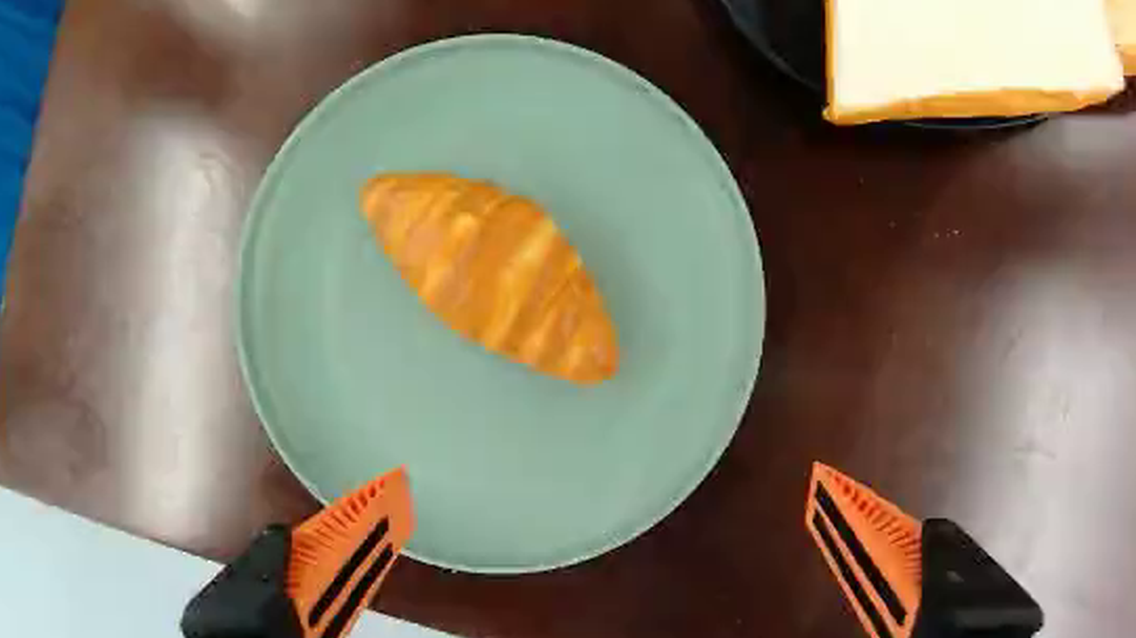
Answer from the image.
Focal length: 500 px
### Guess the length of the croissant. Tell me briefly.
Maybe 13 centimeters.

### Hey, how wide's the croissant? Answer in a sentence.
It measures about 6 centimeters.

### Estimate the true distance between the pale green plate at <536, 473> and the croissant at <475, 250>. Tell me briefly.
11 centimeters

